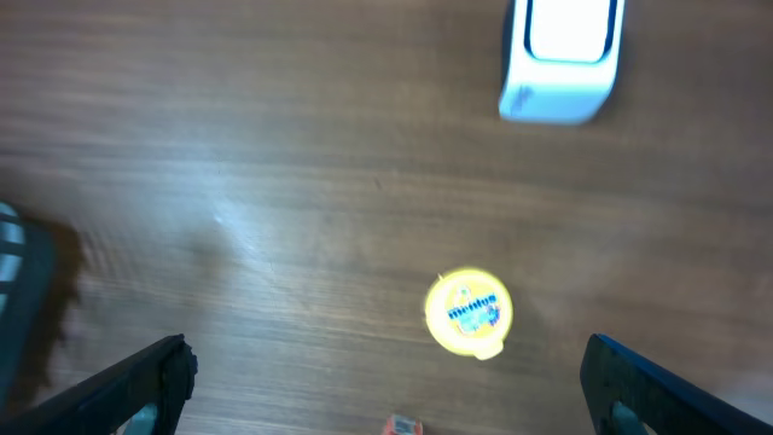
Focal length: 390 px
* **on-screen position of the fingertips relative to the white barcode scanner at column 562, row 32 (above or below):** below
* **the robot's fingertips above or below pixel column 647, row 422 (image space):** above
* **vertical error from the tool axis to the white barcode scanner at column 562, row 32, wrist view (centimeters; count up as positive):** 7
